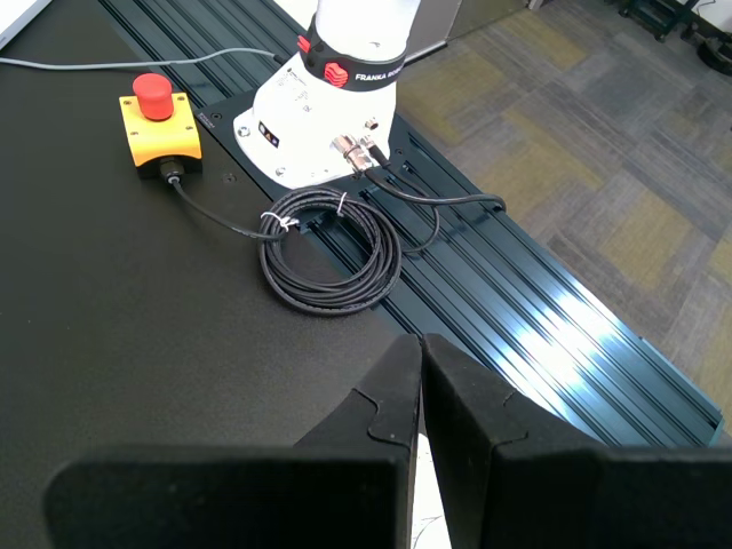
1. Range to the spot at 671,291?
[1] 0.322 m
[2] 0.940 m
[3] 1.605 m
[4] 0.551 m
3
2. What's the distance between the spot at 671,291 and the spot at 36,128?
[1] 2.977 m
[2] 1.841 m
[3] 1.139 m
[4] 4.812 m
2
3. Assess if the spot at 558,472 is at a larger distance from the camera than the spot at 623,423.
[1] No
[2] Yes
1
